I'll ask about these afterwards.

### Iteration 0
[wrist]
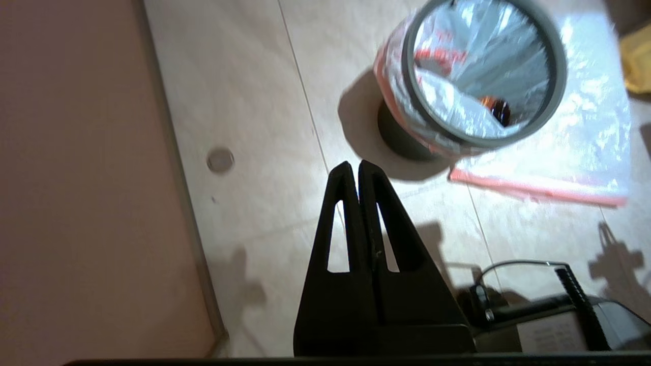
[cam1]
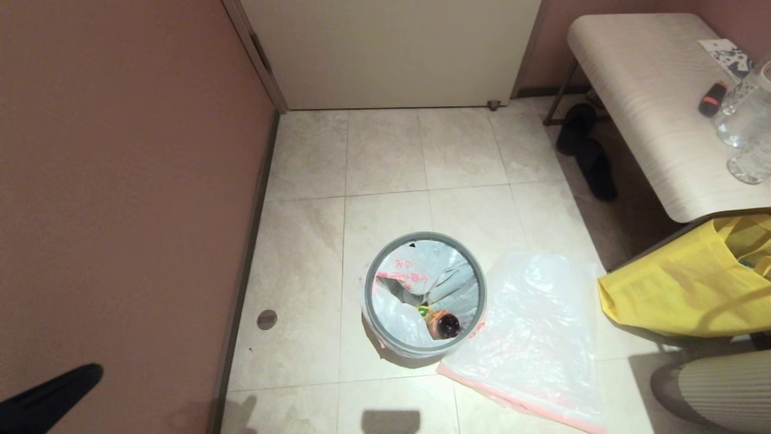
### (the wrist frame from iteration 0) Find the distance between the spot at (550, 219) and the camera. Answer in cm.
76.3


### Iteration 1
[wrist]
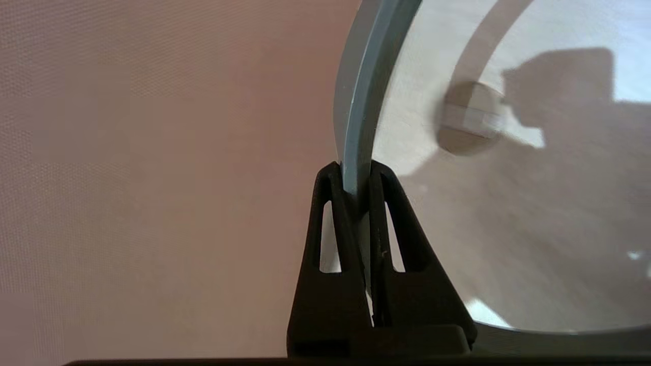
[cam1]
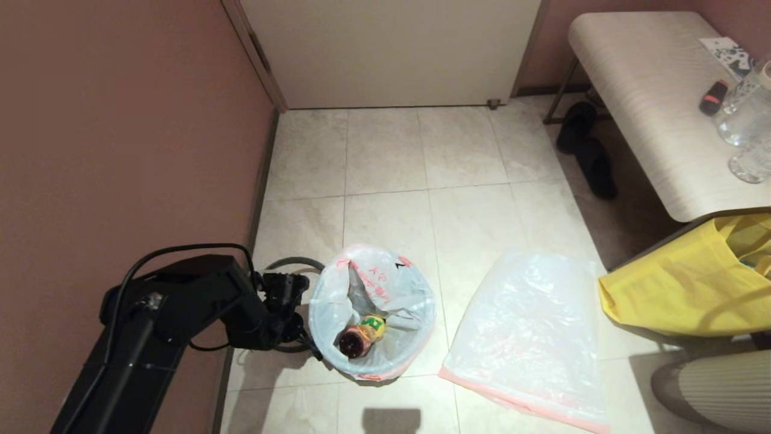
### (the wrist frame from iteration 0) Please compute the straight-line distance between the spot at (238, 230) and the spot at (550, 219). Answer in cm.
71.1

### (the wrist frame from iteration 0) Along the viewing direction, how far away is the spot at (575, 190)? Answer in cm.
74.6

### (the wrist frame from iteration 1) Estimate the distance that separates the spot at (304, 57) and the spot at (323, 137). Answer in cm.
7.7

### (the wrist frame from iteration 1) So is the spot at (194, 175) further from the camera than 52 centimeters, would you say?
No.

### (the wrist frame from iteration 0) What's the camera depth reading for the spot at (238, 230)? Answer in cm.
70.7

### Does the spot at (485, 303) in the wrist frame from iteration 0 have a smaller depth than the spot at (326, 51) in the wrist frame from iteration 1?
No.

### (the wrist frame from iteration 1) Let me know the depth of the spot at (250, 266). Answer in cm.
30.6

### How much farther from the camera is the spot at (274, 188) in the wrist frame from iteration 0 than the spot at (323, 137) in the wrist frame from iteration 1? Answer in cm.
41.5

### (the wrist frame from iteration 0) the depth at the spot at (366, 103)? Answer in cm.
78.1

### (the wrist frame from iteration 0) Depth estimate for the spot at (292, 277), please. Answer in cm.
69.7

